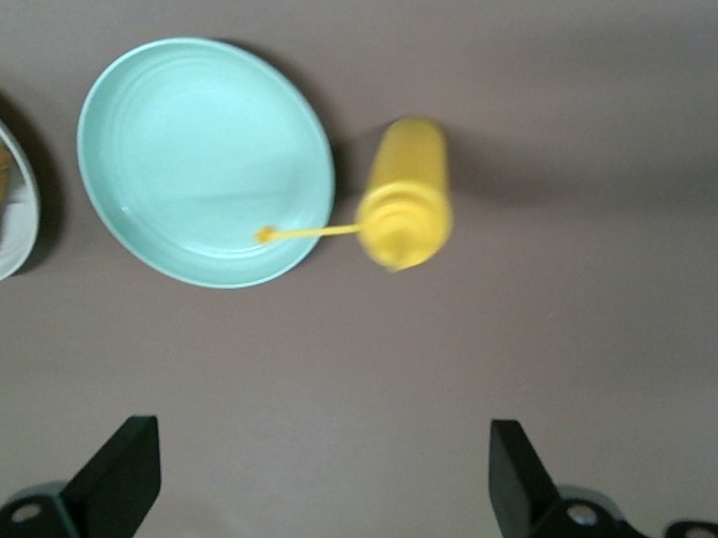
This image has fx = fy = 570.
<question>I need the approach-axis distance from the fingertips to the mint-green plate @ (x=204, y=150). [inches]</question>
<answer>11.3 inches</answer>
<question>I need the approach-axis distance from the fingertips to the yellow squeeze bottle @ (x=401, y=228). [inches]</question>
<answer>5.0 inches</answer>
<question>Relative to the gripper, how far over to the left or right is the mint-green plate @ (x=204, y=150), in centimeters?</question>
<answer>11.4 centimeters to the left</answer>
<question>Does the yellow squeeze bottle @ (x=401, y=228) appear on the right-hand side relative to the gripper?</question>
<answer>Yes</answer>
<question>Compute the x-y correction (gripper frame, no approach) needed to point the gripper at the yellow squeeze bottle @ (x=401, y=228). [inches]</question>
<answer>1.1 inches to the right, 1.8 inches up</answer>
